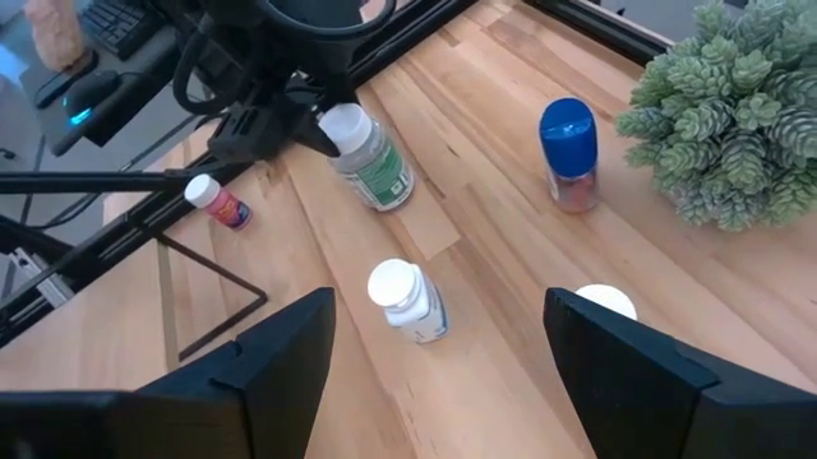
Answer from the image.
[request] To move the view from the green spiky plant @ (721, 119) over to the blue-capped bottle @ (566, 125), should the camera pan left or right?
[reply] left
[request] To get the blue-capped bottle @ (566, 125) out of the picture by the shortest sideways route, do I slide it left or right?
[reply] right
